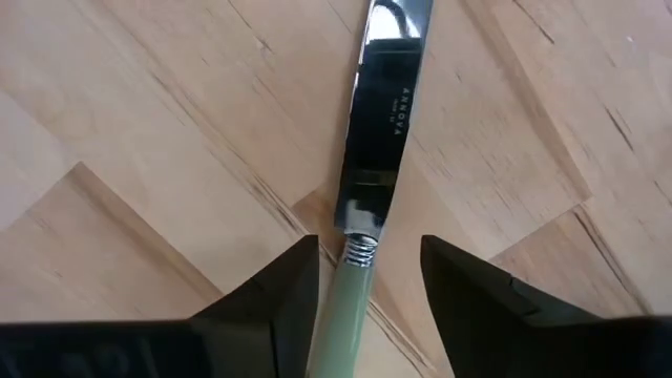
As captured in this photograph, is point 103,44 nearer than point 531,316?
No

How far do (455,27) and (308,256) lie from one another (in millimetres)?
80

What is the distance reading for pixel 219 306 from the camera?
6.3 centimetres

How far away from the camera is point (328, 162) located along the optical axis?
11.6 centimetres

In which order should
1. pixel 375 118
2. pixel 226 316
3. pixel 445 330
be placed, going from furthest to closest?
pixel 375 118 > pixel 445 330 > pixel 226 316

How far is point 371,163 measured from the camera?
0.365ft

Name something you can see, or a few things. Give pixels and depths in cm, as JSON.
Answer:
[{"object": "polished steel blade", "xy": [370, 180], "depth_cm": 11.3}]

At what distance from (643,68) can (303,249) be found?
0.119 m

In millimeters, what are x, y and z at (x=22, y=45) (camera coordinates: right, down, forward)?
(-97, -43, 102)

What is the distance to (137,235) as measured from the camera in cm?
12.5

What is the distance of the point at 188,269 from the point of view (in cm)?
13.0

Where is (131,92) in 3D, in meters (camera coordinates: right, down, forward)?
(-0.067, -0.030, 0.107)

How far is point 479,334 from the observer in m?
0.070

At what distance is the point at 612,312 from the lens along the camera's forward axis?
0.457 ft

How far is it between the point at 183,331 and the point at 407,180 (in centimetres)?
9.4

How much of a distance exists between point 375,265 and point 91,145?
107mm

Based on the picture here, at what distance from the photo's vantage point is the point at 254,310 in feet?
0.200

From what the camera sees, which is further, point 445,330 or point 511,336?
point 445,330
